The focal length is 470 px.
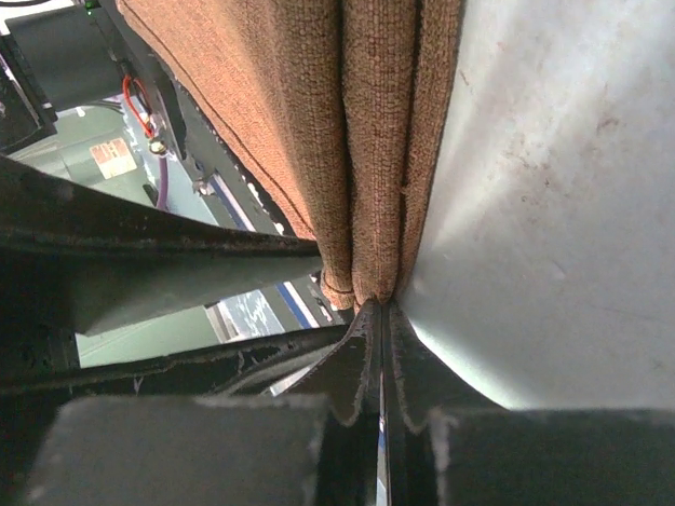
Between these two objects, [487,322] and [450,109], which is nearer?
[450,109]

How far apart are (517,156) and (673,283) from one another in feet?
0.100

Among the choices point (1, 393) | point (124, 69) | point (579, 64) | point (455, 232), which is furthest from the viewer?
point (124, 69)

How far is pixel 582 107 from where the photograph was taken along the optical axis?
2.39 inches

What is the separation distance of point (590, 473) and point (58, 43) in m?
0.393

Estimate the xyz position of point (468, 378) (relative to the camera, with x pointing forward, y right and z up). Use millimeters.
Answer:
(127, 37, -35)

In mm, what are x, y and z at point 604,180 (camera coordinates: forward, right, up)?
(63, 38, 10)

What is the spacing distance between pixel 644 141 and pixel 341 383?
6.0cm

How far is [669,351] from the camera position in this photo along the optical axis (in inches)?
2.54

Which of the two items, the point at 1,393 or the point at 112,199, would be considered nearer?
the point at 1,393

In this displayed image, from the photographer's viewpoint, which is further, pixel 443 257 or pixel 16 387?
pixel 443 257

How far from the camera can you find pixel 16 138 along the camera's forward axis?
1.083 feet

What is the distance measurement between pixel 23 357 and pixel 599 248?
13.0cm

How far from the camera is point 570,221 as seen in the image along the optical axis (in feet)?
0.233

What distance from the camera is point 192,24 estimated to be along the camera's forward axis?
18.9 centimetres

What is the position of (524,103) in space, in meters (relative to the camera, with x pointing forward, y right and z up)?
(0.069, 0.029, 0.023)

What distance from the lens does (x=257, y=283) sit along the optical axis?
0.487ft

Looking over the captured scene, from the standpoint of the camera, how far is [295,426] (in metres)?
0.032

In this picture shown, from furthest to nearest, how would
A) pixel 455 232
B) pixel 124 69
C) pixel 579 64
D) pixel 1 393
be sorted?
pixel 124 69 → pixel 455 232 → pixel 1 393 → pixel 579 64

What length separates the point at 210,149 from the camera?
0.932ft

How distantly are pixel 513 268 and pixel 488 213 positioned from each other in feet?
0.039

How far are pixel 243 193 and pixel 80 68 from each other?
174 millimetres

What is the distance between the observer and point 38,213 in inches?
3.84
